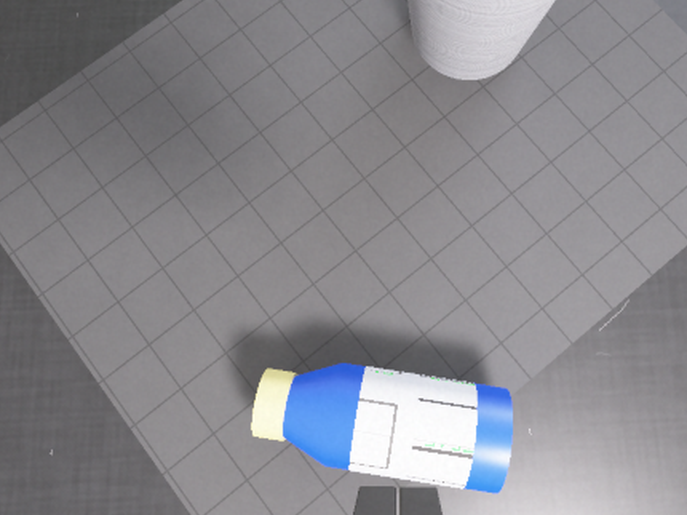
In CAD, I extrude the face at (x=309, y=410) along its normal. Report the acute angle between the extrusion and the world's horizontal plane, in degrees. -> approximately 65 degrees
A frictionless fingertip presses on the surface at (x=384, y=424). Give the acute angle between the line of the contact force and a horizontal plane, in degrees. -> approximately 87 degrees
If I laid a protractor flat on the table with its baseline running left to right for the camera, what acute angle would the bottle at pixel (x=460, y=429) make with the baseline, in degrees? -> approximately 9 degrees
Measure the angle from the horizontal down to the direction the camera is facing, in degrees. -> approximately 79 degrees
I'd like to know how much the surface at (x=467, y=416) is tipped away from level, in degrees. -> approximately 24 degrees
